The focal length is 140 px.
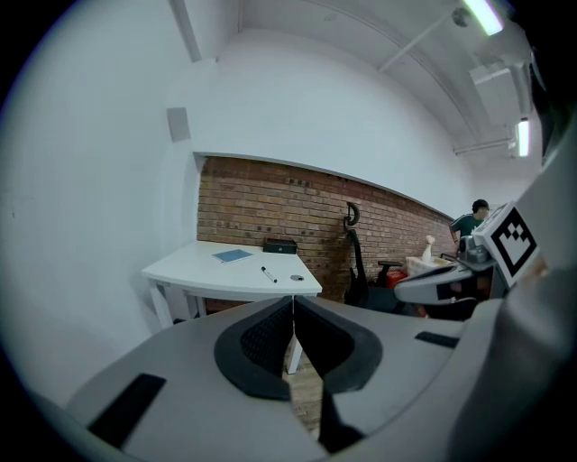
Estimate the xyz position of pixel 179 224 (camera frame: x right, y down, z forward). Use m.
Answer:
(-0.731, -0.034, 0.755)

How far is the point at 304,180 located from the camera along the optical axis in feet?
3.590

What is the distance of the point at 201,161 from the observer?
89.2 centimetres

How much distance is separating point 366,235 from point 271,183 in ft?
3.422

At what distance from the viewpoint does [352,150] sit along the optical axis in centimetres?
98.2

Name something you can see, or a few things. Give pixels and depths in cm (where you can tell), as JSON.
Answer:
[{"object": "person", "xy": [470, 226]}, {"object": "desk", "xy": [194, 269], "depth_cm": 53.8}]

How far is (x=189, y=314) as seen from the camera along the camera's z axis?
85.3 centimetres

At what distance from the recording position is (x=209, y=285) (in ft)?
1.523

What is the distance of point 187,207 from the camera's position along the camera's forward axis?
0.830 meters

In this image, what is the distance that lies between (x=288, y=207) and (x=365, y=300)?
2.982 feet

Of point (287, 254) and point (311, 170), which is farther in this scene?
point (311, 170)

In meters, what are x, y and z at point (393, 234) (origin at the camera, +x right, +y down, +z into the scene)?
(1.190, 0.056, 1.370)

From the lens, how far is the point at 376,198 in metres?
1.260

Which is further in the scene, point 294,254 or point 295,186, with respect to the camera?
point 295,186

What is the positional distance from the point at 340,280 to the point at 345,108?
1.611 m

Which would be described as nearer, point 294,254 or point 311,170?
point 294,254

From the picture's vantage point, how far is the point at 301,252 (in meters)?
1.165

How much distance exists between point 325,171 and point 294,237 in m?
0.595
